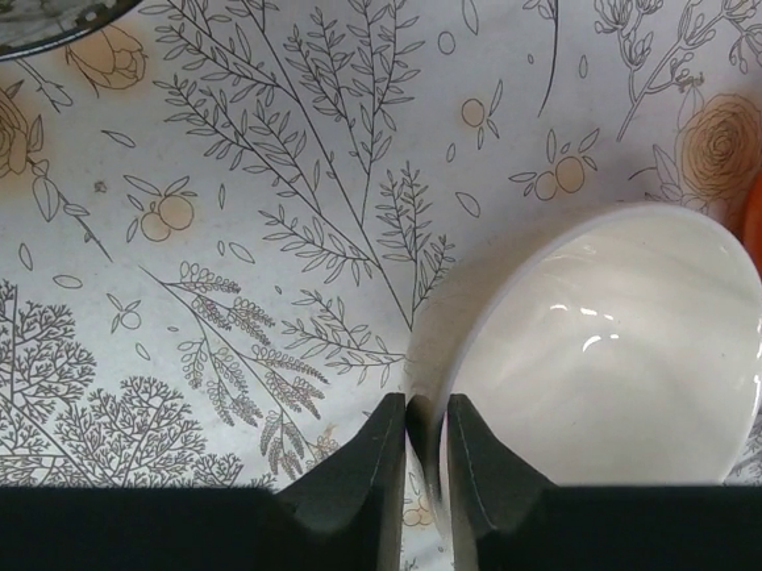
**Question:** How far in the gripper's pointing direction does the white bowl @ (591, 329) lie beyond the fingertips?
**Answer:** 3.7 centimeters

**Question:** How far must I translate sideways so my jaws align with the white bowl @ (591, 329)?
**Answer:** 5.3 centimeters right

